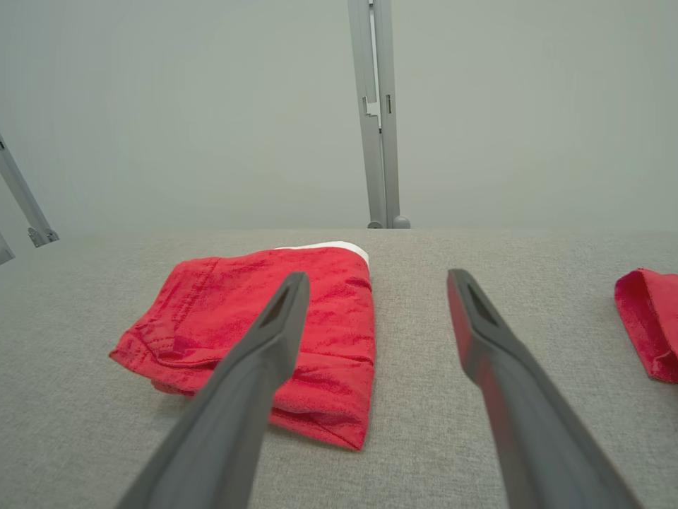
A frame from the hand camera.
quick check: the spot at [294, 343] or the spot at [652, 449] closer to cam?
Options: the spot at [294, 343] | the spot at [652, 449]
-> the spot at [294, 343]
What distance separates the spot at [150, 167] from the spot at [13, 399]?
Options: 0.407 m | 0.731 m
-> 0.731 m
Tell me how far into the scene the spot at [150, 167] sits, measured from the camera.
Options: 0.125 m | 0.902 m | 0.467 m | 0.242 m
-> 0.902 m
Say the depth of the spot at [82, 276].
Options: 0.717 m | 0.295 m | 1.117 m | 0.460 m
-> 0.460 m
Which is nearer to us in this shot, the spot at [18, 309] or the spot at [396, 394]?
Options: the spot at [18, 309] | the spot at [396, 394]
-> the spot at [396, 394]
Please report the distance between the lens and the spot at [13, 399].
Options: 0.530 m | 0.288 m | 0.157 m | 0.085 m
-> 0.288 m
